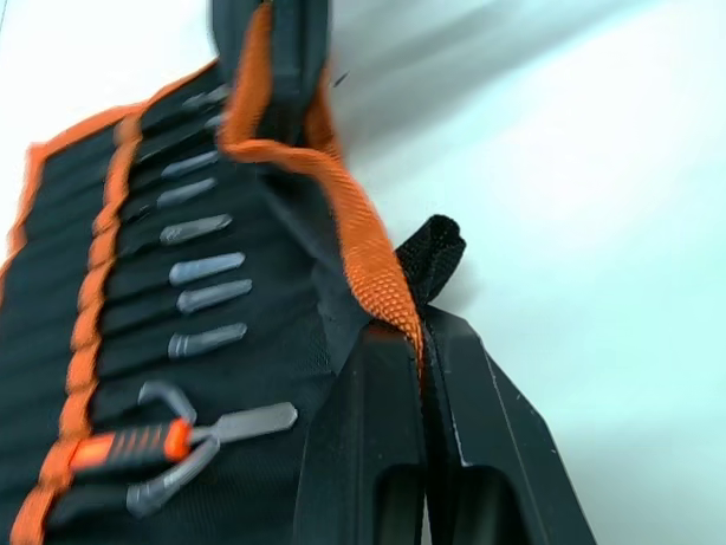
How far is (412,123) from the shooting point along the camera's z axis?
16.2 cm

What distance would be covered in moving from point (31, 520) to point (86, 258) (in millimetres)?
93

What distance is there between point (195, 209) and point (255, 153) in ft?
0.195

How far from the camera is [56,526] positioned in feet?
0.414

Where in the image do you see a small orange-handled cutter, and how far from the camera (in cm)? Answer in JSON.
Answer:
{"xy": [134, 445], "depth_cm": 13.0}

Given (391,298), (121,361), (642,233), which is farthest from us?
(121,361)

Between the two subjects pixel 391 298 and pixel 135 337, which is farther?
pixel 135 337

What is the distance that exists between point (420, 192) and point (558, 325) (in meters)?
0.059

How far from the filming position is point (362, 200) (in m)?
0.103

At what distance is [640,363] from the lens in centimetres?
10.2

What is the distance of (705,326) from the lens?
0.326 ft

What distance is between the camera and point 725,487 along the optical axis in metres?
0.087

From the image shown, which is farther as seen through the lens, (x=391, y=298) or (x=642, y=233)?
(x=642, y=233)

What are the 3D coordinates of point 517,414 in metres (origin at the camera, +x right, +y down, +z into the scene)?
(0.021, 0.020, 0.064)

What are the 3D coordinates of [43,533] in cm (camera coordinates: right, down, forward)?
(-8.7, 7.1, 12.7)

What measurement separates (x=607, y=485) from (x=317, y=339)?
74 mm

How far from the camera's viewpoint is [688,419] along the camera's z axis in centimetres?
9.4

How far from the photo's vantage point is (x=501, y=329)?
117 millimetres
